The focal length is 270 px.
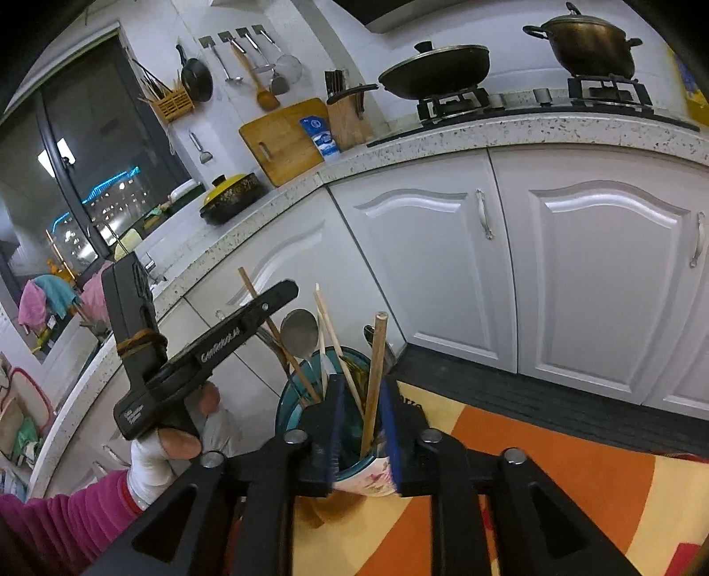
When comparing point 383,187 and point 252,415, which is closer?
point 383,187

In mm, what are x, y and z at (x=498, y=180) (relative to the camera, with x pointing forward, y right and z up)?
(394, 251, 237)

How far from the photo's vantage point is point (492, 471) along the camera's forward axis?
64mm

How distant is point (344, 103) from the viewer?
29.97 inches

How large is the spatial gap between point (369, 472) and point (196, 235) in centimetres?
107.9

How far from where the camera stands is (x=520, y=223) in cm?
42.4

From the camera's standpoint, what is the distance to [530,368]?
2.235ft

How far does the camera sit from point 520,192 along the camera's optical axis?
0.380 m

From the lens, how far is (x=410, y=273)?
75.0cm

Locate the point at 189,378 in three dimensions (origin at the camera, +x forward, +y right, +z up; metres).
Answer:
(0.134, -0.097, -0.037)

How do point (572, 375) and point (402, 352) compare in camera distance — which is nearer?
point (572, 375)

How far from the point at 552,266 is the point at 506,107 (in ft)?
1.072

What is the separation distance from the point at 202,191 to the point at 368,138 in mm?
708

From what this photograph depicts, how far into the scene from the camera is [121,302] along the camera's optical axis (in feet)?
0.402

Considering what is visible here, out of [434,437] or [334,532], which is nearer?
[434,437]

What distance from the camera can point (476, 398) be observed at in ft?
2.556
